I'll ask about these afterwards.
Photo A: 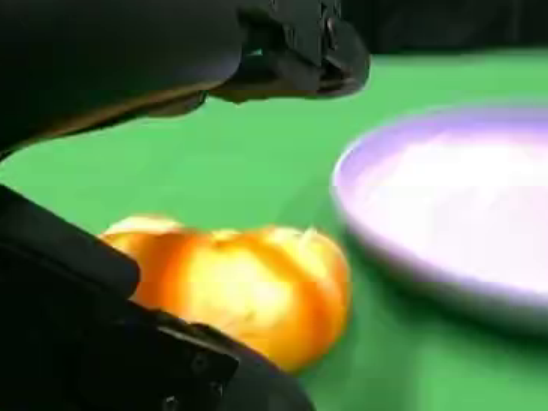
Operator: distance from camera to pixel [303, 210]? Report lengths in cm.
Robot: 30.6
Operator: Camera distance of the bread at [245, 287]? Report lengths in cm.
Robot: 18.0
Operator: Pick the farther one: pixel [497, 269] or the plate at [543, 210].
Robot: plate at [543, 210]
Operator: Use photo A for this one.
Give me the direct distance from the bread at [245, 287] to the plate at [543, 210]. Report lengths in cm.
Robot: 17.8
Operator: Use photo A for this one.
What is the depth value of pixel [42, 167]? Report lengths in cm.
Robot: 37.9
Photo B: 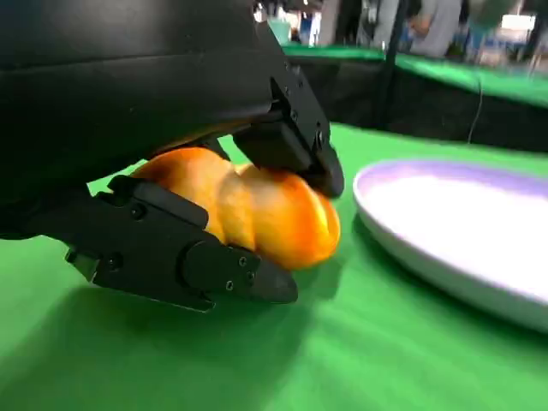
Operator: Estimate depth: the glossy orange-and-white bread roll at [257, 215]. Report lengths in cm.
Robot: 12.5
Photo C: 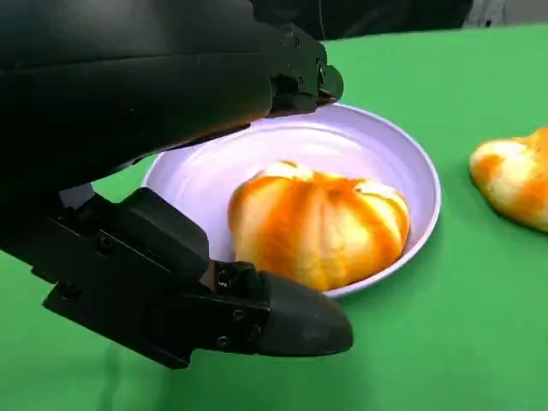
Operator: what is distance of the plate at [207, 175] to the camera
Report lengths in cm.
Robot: 26.8
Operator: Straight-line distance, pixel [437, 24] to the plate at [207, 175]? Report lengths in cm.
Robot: 84.6
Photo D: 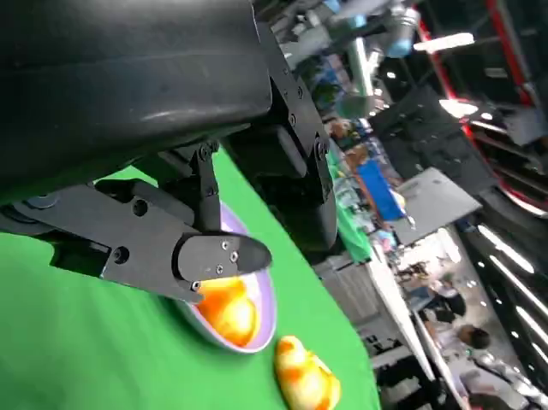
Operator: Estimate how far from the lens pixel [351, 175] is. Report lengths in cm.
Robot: 129.5
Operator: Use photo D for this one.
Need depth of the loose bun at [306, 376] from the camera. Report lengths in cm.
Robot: 40.1
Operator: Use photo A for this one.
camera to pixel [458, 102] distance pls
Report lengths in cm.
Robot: 44.7
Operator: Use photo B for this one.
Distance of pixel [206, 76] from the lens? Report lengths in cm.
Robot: 7.5
